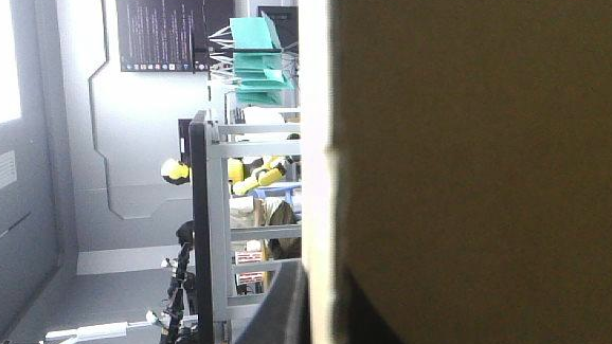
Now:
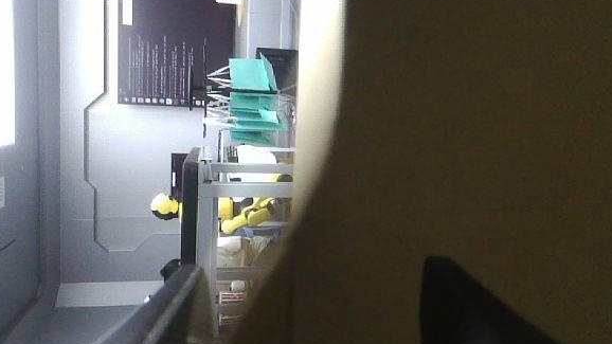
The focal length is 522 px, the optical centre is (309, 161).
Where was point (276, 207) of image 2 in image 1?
[287, 167]
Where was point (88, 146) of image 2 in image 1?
[95, 116]
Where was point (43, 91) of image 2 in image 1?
[46, 62]
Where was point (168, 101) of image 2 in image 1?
[171, 66]
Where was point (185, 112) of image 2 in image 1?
[189, 77]
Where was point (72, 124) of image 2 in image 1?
[77, 94]
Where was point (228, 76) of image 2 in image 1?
[230, 37]
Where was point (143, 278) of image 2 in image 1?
[160, 244]
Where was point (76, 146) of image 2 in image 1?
[83, 116]
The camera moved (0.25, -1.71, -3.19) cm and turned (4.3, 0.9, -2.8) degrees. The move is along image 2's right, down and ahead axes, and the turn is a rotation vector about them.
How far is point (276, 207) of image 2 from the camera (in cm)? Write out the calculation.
Same point in image 1: (287, 167)
Lens distortion: small
Without the rotation = (287, 167) rotated by (-4.3, -0.9, 2.8) degrees = (277, 205)
Shift in y = 205 − 207 = -2 px, too small to triangulate
Depth ≈ 353.0 cm
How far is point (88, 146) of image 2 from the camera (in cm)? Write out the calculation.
Same point in image 1: (95, 116)
Lens distortion: small
Without the rotation = (95, 116) rotated by (-4.3, -0.9, 2.8) degrees = (88, 144)
Shift in y = 144 − 146 = -2 px, too small to triangulate
Depth ≈ 549.9 cm
